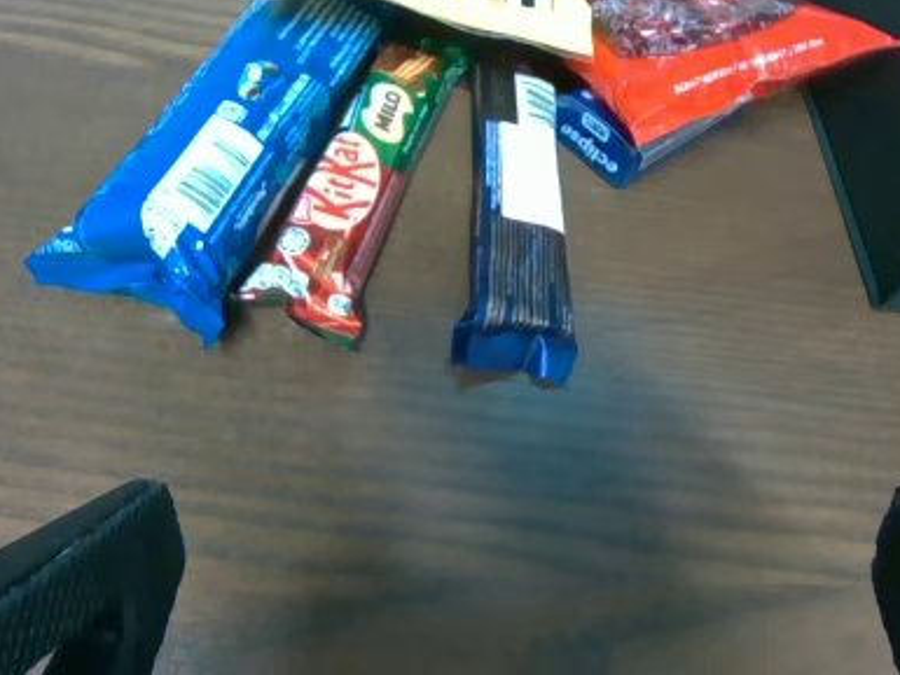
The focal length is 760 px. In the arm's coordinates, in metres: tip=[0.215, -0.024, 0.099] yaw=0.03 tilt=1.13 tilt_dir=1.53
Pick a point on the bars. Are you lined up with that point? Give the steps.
Bars: at (522, 218)
Where the gripper would land, going straight down: below the picture
Offset right in the picture ≈ 0.014 m
Offset up in the picture ≈ 0.128 m
Picture right, in the arm's axes = (cos(yaw), sin(yaw)) = (cos(0.03), sin(0.03)) = (1.000, 0.030)
Picture up, in the arm's axes = (-sin(yaw), cos(yaw)) = (-0.030, 1.000)
Move = offset right · picture right + offset up · picture up = 0.014 · (1.000, 0.030) + 0.128 · (-0.030, 1.000) = (0.010, 0.128) m
New position = tip + move = (0.215, -0.024) + (0.010, 0.128) = (0.225, 0.104) m
Length of the move = √(0.010² + 0.128²) = 0.128 m
Lined up (within 0.02 m)? 0.128 ≥ 0.02, so no
